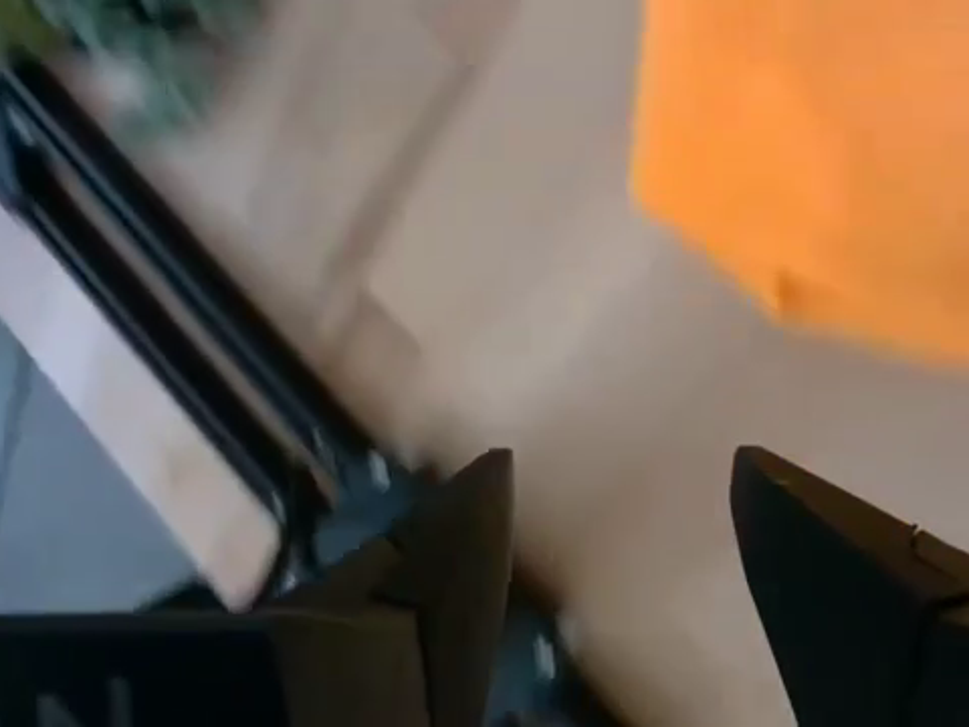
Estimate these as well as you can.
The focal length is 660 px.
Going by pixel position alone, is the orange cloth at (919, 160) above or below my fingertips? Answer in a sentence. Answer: The orange cloth at (919, 160) appears above the fingertips in the photo.
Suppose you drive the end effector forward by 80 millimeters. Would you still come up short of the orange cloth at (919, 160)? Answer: yes
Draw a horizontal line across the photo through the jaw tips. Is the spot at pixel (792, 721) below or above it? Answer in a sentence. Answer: In the photo, the spot at pixel (792, 721) is below the jaw tips.
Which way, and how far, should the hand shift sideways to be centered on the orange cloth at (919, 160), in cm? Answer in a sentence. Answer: The left/right displacement of the orange cloth at (919, 160) relative to the tool tip is 9.4 centimeters to the right.
